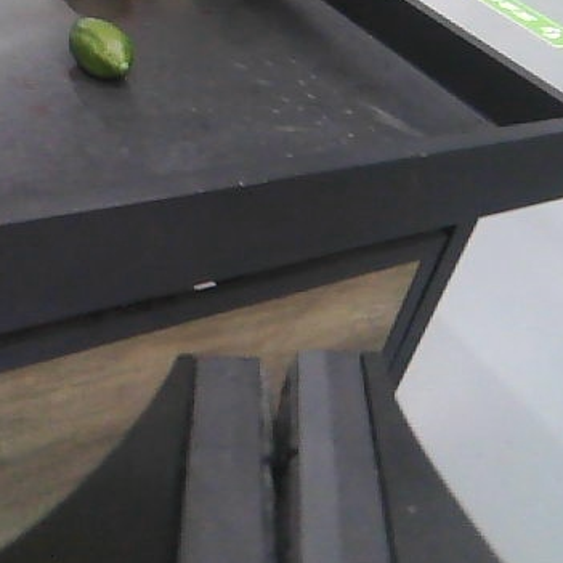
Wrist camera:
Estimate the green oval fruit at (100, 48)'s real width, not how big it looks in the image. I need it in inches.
I'd put it at 2.5 in.

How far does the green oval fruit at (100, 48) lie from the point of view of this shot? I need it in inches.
31.1 in, roughly.

